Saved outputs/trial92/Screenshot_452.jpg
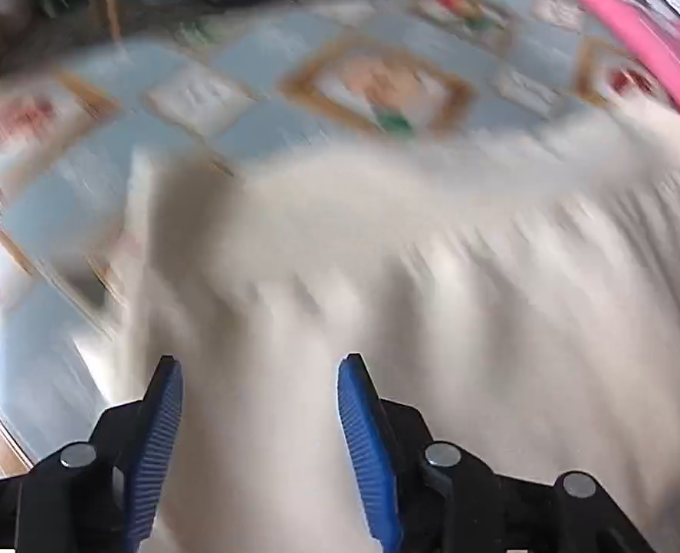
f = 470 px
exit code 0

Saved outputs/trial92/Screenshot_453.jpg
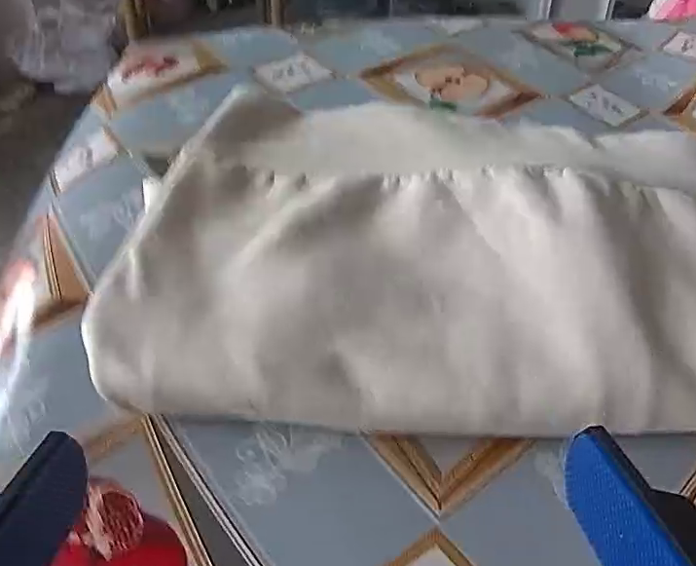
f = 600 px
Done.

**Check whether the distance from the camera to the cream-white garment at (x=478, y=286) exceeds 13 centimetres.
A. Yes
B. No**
A. Yes

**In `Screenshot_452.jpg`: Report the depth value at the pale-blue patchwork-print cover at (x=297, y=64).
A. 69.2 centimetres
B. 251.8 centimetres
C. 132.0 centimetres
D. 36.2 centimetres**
D. 36.2 centimetres

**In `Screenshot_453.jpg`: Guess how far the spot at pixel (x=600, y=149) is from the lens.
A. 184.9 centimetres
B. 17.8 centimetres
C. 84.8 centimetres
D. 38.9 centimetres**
D. 38.9 centimetres

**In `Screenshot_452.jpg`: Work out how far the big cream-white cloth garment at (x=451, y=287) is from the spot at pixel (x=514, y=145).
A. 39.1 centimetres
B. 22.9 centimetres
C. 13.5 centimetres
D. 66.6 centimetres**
C. 13.5 centimetres

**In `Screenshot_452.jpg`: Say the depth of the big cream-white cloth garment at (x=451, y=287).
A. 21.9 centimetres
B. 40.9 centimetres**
A. 21.9 centimetres

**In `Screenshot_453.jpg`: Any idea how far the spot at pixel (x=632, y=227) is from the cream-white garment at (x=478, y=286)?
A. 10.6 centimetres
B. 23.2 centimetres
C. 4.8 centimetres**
A. 10.6 centimetres

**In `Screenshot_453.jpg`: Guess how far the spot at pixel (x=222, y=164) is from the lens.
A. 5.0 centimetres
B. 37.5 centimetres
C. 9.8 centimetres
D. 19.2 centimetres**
B. 37.5 centimetres

